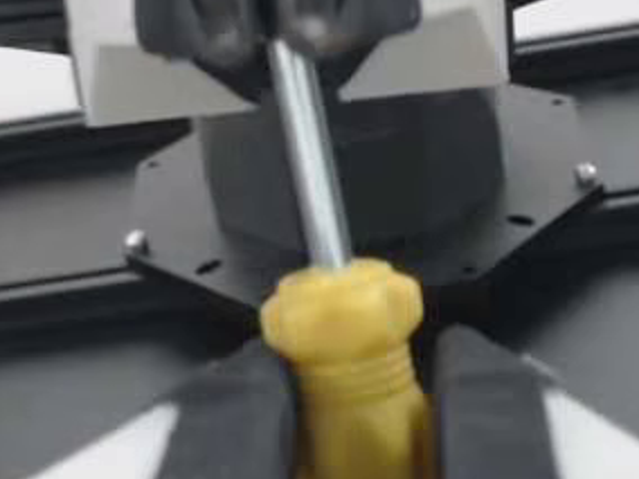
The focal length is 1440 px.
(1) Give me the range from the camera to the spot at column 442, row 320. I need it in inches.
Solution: I'd say 21.3 inches.
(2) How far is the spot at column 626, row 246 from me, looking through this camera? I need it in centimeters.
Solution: Maybe 58.6 centimeters.
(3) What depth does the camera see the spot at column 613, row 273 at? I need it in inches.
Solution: Depth: 22.3 inches.
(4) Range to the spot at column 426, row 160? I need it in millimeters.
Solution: Its depth is about 553 millimeters.
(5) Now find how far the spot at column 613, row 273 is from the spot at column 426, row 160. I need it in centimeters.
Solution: I'd say 8.8 centimeters.
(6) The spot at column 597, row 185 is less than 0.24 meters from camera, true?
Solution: no
